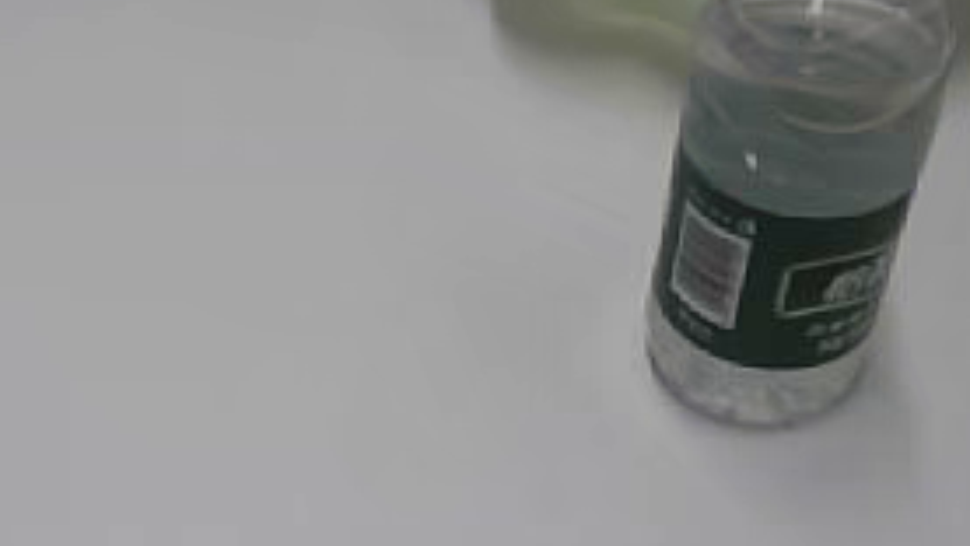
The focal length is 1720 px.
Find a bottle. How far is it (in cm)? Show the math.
Position in the image: (821, 47)
Edges: (700, 53), (935, 109)
Size in the image = sqrt((935 - 700)**2 + (109 - 53)**2) = 242 px
Actual size ~ 5.4 cm
Depth = focal length * actual size / size in the image = 1720 * 5.4 / 242 = 38.4 cm
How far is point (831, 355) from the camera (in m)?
0.439
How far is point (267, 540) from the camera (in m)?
0.430
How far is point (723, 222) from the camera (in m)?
0.409
